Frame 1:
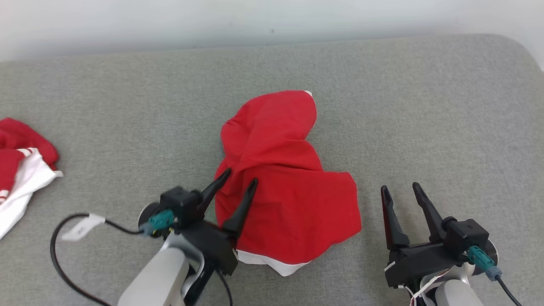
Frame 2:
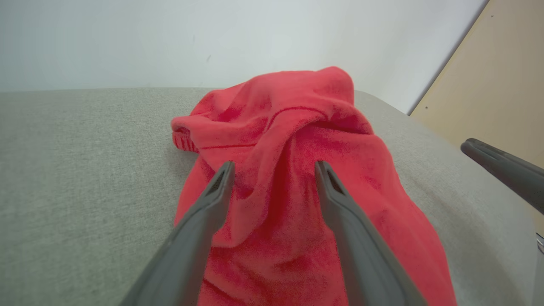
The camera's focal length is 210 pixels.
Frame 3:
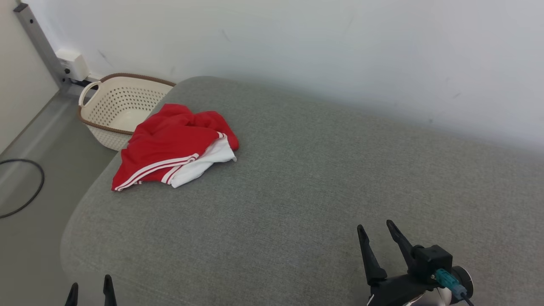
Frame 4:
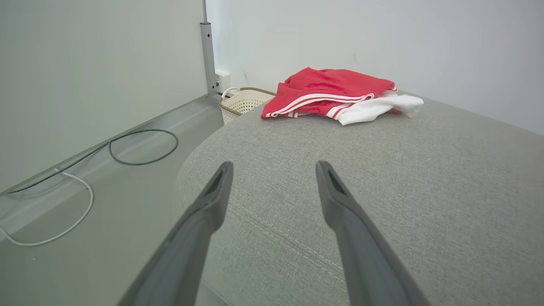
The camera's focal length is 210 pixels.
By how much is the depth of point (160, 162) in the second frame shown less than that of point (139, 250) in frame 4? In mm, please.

313 millimeters

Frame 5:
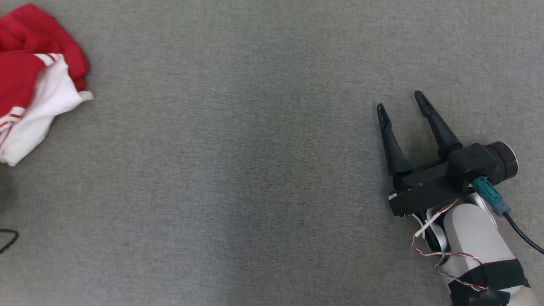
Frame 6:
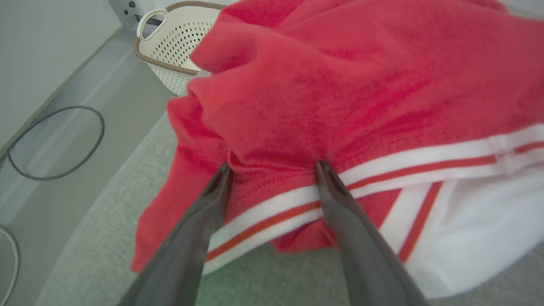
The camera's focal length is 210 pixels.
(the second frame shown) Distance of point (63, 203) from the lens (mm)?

about 118 millimeters

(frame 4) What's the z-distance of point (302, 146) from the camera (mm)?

about 273 millimeters

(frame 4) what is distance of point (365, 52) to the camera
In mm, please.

about 614 millimeters

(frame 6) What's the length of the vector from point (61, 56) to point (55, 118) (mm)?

about 184 millimeters

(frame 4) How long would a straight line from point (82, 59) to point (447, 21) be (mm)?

about 940 millimeters

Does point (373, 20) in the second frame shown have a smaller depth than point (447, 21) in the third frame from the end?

no

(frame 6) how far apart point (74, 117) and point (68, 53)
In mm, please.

about 202 millimeters

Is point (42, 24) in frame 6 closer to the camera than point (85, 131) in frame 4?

yes

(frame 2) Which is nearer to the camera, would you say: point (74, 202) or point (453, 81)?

point (74, 202)

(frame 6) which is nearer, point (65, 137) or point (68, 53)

point (65, 137)

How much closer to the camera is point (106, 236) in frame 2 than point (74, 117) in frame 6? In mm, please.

378 millimeters

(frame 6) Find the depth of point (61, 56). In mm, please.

about 529 millimeters

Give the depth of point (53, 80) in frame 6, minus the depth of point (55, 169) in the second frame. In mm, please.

394 millimeters

